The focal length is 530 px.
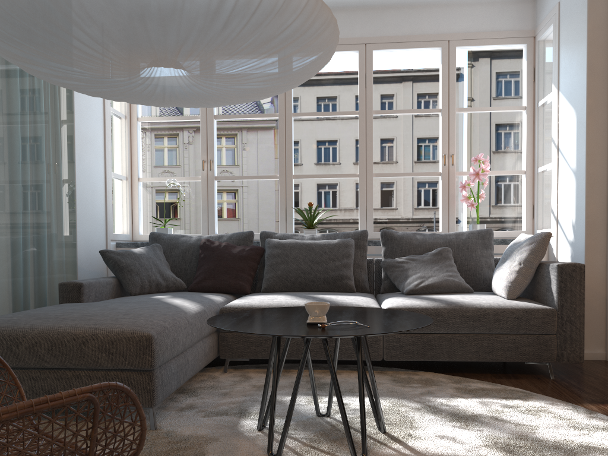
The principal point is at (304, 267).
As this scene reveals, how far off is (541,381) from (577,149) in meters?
1.65

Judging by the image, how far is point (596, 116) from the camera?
340cm

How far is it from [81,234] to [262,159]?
5808cm

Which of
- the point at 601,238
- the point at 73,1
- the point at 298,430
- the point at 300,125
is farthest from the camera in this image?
the point at 300,125

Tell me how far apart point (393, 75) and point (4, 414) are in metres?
60.2

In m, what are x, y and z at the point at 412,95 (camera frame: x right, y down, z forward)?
(11.56, -18.37, 56.00)

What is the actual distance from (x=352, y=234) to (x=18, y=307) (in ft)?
7.41

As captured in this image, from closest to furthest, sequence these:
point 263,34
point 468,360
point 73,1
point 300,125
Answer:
point 73,1
point 263,34
point 468,360
point 300,125

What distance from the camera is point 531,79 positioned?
4329mm

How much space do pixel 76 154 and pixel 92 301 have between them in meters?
1.19

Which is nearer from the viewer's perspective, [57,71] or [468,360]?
[57,71]

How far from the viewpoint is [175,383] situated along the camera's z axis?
2349 mm

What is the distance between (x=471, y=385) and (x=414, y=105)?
188 feet

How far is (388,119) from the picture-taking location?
57.1m

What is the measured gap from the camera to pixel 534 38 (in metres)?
4.33

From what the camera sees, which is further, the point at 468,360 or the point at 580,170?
the point at 580,170

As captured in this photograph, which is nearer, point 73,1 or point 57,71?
point 73,1

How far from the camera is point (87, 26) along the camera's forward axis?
1740 mm

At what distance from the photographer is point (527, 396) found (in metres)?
2.55

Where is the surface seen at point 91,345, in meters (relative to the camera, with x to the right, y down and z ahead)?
(-0.85, 0.31, 2.11)

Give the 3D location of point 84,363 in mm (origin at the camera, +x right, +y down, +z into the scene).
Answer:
(-887, 388, 2117)

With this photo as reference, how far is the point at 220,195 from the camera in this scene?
61781mm

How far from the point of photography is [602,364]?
130 inches
